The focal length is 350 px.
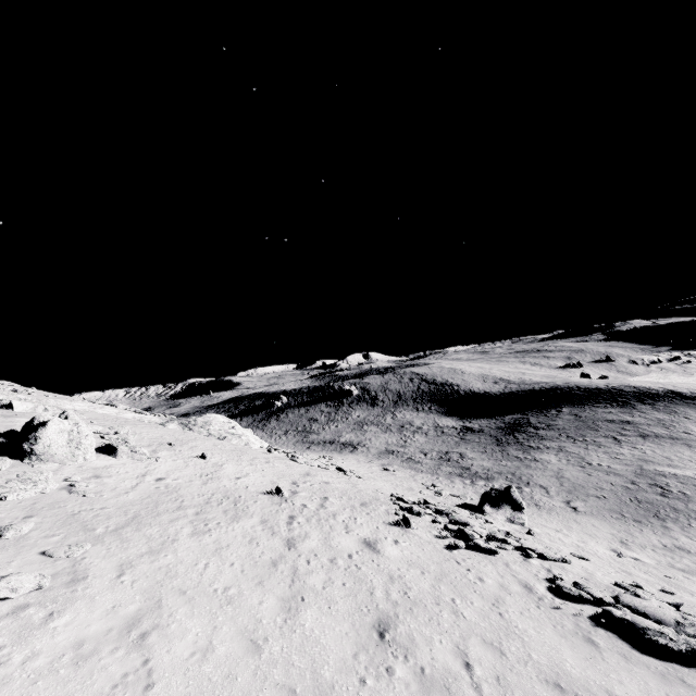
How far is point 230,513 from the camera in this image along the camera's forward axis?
1512cm

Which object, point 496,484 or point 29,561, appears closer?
point 29,561

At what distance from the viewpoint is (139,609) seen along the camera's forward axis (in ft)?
28.5

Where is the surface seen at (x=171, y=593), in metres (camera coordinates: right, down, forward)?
(-4.81, 6.67, 9.47)

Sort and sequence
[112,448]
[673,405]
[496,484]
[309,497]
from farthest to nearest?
[673,405]
[496,484]
[112,448]
[309,497]

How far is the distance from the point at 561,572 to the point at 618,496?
2006cm

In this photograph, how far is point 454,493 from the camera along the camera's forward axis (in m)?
31.7

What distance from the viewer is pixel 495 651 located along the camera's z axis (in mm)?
8766

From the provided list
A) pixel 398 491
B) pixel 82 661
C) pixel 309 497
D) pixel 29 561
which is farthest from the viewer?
pixel 398 491

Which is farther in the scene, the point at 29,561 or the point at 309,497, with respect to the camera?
the point at 309,497

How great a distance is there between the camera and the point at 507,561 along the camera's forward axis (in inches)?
563

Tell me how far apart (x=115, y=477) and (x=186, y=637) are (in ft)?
38.7

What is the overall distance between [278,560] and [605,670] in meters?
9.29

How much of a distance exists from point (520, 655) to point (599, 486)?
28767 millimetres

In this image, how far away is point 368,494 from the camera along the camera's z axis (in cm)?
2250

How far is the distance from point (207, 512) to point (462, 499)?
21.7 meters

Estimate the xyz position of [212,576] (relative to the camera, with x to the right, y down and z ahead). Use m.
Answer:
(-4.08, 6.90, 10.48)

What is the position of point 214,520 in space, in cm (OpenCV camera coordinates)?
(-547, 708, 1430)

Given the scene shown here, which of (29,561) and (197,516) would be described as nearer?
(29,561)

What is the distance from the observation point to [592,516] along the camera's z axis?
2589cm

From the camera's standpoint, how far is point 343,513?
17.2m

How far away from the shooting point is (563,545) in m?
19.8

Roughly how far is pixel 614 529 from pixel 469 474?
54.0 ft
